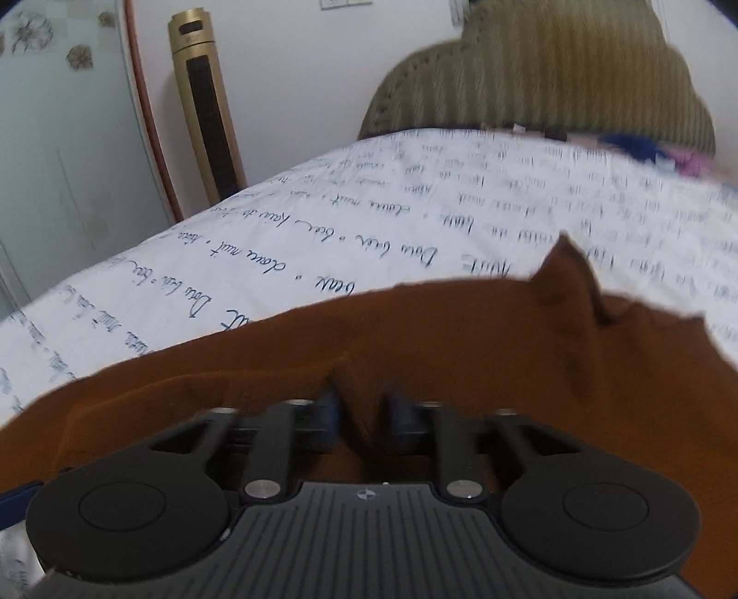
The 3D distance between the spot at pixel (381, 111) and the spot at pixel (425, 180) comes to 73.8 centimeters.
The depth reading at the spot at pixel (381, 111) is 100.5 centimeters.
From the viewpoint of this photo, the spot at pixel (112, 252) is 74.8 centimeters away.
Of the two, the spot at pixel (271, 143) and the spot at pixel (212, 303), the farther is the spot at pixel (271, 143).
